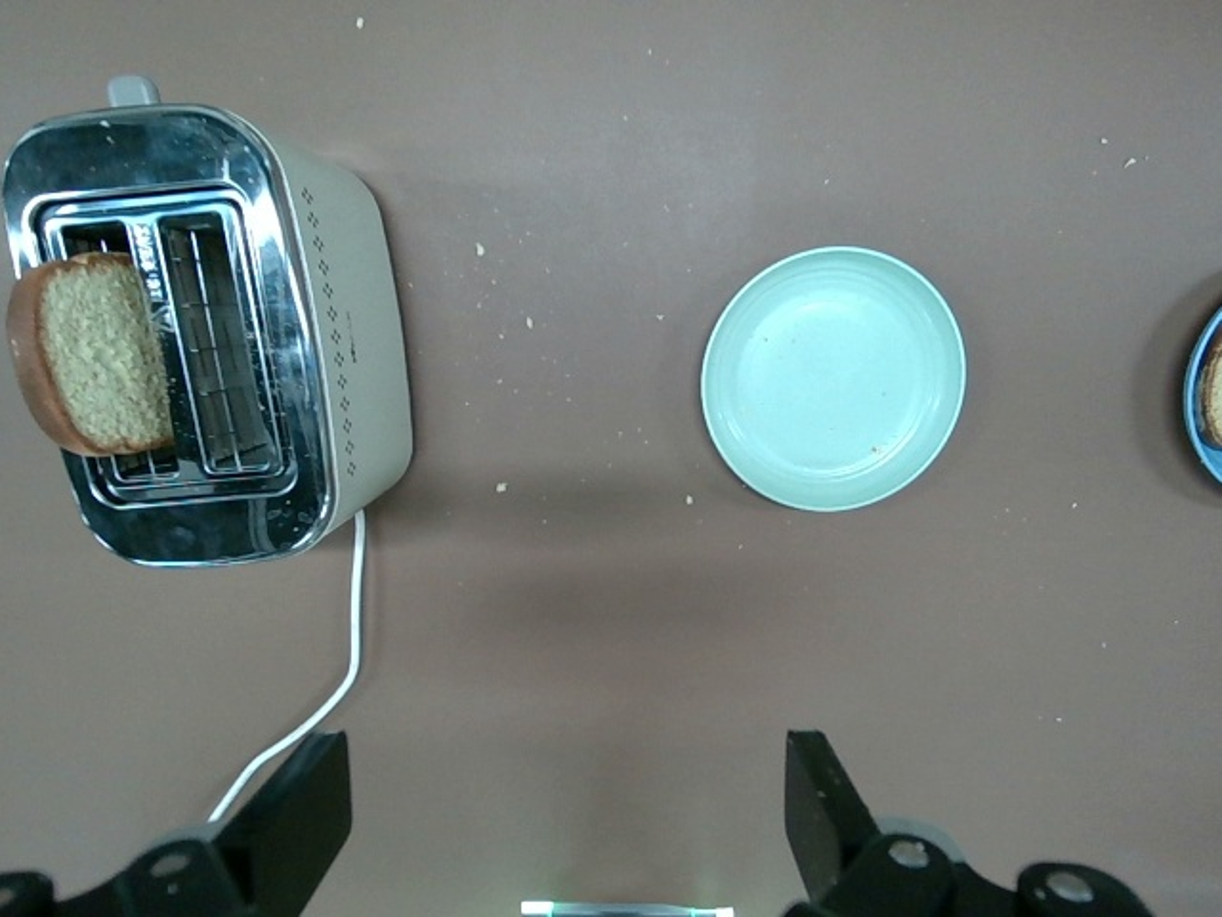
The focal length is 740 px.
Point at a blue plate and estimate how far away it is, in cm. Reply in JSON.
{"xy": [833, 381], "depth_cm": 56.8}
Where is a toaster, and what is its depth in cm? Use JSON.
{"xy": [252, 239], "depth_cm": 38.3}
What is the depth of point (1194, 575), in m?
0.60
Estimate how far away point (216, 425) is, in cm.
40.8
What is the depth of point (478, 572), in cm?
61.0
